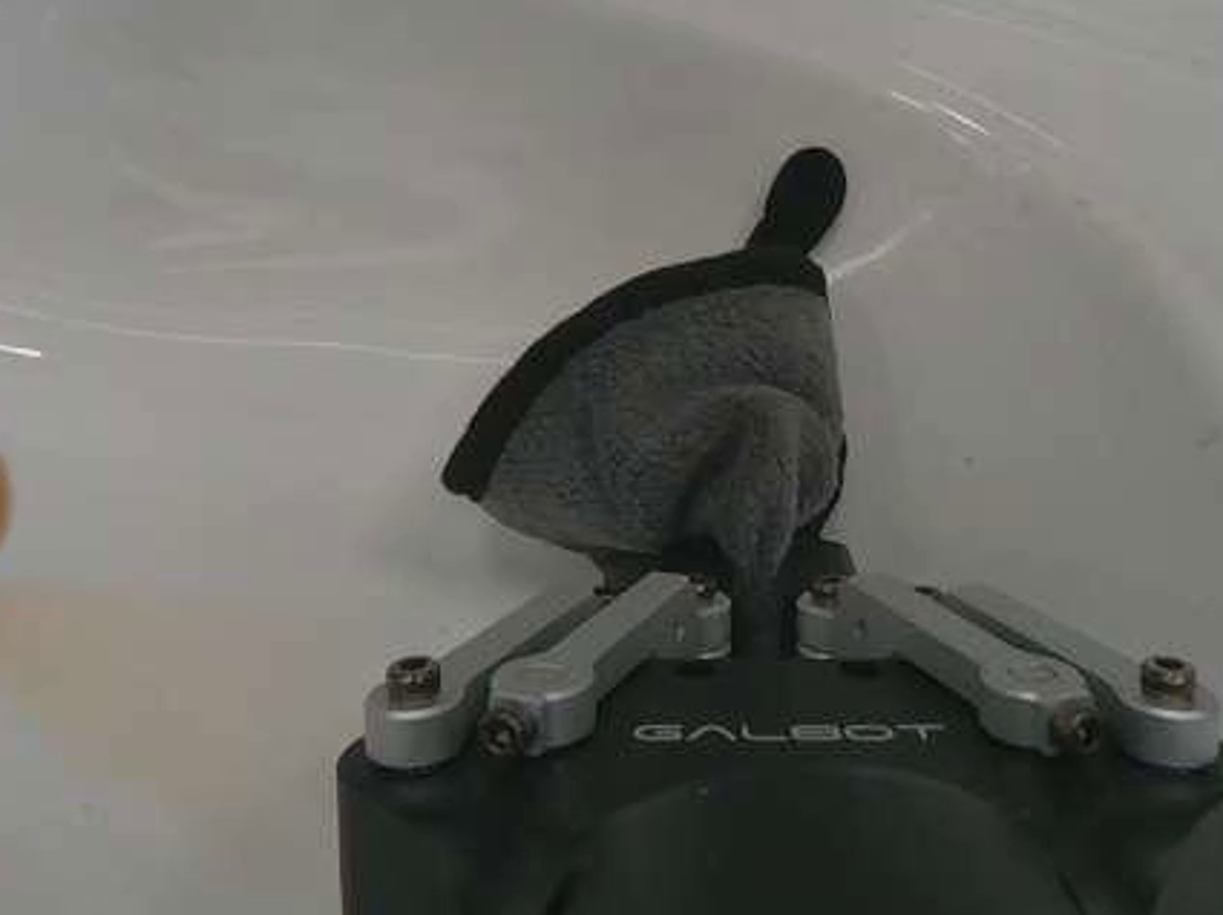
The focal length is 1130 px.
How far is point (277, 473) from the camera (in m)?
0.259
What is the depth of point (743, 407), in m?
0.198
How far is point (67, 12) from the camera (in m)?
0.252
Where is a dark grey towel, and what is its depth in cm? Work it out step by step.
Position in the image: (666, 424)
Opposite edges: (607, 295), (839, 484)
Size in pixels = √((839 - 607)² + (484 - 295)²) = 299 px
Real size ≈ 5.4 cm
Distance = focal length · real size / size in pixels = 1130 · 5.4 / 299 = 20.4 cm
